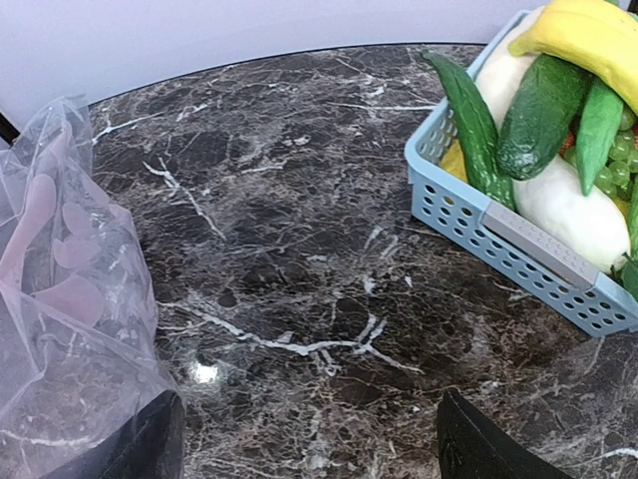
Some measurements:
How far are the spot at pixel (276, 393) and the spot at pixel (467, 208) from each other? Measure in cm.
18.5 centimeters
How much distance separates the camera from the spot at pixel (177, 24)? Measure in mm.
397 millimeters
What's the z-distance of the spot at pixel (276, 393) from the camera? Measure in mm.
231 millimeters
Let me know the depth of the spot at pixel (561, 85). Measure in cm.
16.1 centimeters
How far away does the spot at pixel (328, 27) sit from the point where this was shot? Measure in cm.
40.8 centimeters
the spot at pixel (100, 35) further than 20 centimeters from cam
Yes
